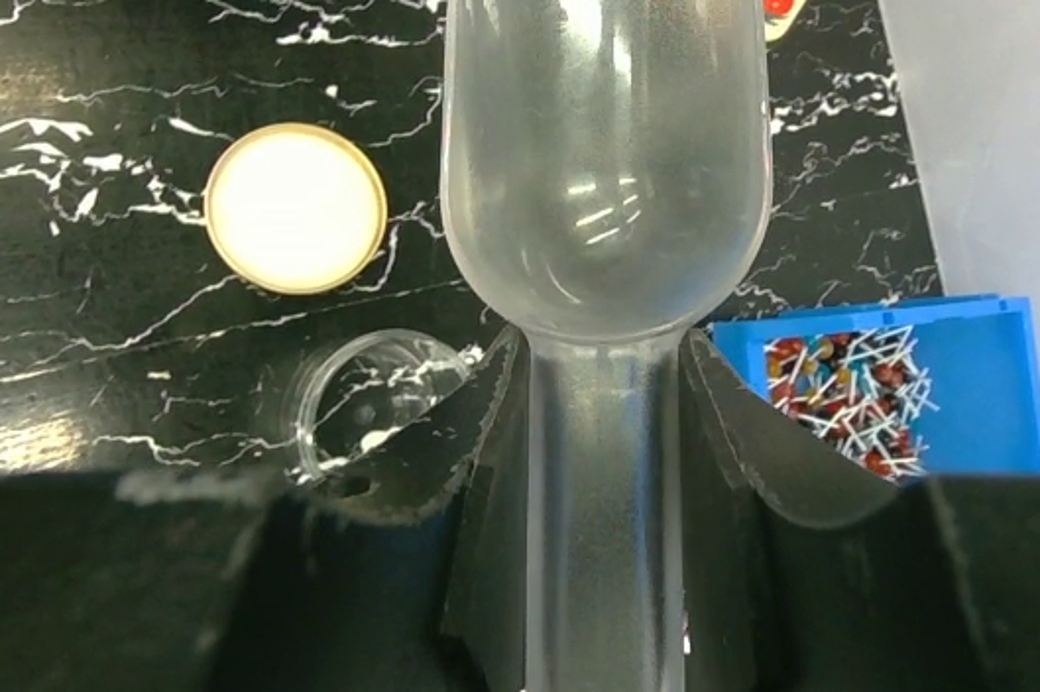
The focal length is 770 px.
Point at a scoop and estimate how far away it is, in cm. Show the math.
Position in the image: (604, 146)
Endpoints: (447, 239), (759, 239)
Size in pixels = 759 - 447 = 312 px
Real size ~ 5.7 cm
Distance = focal length * real size / size in pixels = 770 * 5.7 / 312 = 14.1 cm
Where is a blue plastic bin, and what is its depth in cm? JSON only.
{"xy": [976, 341], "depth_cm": 58.9}
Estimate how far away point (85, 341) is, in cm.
33.4
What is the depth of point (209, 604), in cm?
3.3
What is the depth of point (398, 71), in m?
0.43
